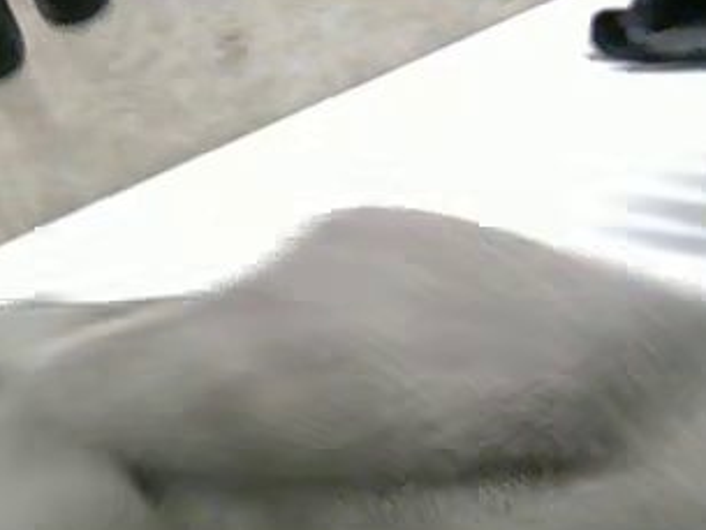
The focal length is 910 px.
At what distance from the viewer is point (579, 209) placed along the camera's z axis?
396 mm

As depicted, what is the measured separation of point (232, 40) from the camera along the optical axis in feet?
2.416

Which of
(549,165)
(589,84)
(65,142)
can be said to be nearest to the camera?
(549,165)

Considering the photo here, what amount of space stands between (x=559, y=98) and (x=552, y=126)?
51 mm

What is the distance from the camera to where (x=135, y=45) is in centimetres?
69.6

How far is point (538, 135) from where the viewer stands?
503mm

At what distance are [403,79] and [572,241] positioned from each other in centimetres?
41.6

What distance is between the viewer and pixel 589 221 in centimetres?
38.1

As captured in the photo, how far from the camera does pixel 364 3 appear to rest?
79.2 centimetres

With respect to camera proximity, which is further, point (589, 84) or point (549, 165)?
point (589, 84)

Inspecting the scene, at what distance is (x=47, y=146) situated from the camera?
67.7 cm

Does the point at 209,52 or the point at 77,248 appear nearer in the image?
the point at 77,248

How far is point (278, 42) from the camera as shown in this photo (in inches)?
29.82

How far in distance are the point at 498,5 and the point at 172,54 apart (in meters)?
0.329

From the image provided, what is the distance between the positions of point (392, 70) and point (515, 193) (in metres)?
0.410

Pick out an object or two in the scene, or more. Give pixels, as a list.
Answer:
- grey cloth (401, 521)

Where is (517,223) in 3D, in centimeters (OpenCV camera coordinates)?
(7.2, -1.8, 40.3)

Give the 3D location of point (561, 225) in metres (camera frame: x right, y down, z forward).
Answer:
(0.088, -0.017, 0.386)
